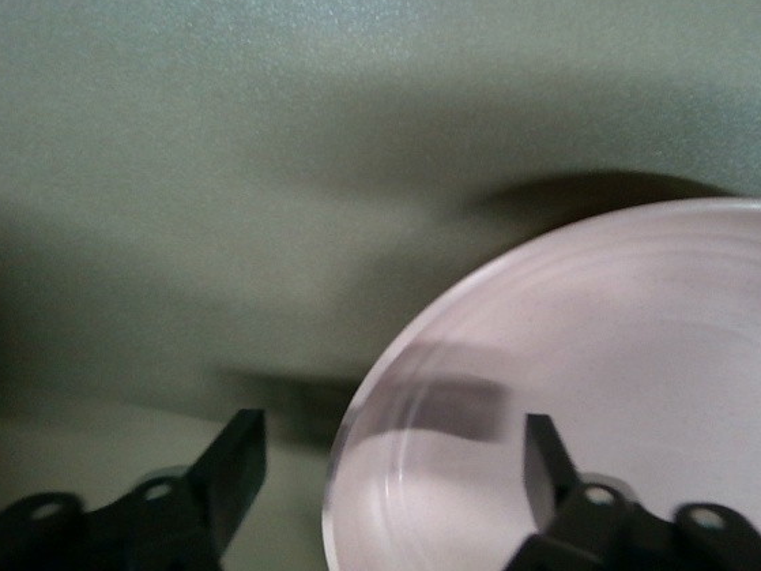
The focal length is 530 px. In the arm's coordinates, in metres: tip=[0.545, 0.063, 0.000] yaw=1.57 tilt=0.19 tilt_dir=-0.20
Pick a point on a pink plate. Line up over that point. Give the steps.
Pink plate: at (641, 367)
Going straight down, the gripper lands at: (394, 449)
Offset right in the image ~ 0.074 m
Offset up in the image ~ 0.028 m
Image right, in the arm's axes = (cos(yaw), sin(yaw)) = (cos(1.57), sin(1.57)) = (0.001, 1.000)
Image up, in the arm's axes = (-sin(yaw), cos(yaw)) = (-1.000, 0.001)
Move = offset right * image right + offset up * image up = 0.074 * (0.001, 1.000) + 0.028 * (-1.000, 0.001) = (-0.028, 0.074) m
New position = tip + move = (0.545, 0.063) + (-0.028, 0.074) = (0.517, 0.137) m
Distance to move = sqrt((-0.028)**2 + 0.074**2) = 0.079 m
Lined up to begin with (within 0.02 m)? 0.079 >= 0.02, so no
